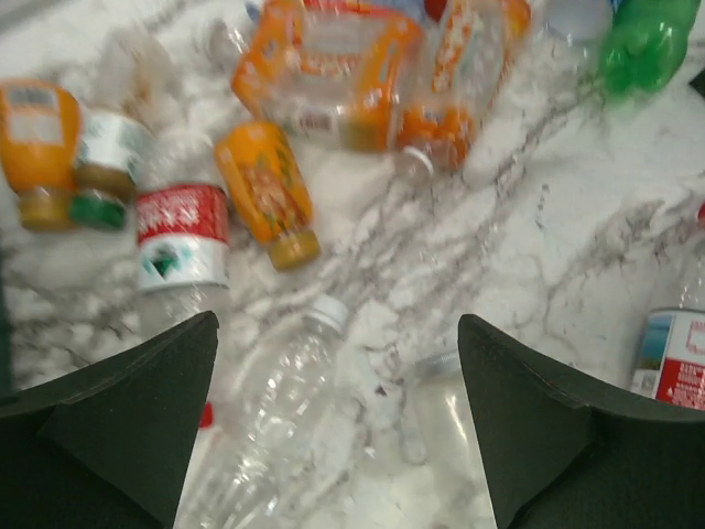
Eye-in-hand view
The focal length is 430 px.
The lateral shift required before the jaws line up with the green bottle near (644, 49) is 23.3 cm to the right.
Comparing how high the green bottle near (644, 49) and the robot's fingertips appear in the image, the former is higher.
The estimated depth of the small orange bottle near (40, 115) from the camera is 34.6 cm.
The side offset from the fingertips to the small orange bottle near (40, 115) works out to 24.9 cm to the left.
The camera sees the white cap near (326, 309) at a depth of 32.7 cm.
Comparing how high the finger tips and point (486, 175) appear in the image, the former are lower.
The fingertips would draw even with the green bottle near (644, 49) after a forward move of 26.5 cm.
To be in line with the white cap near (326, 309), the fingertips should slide 1.5 cm to the left.
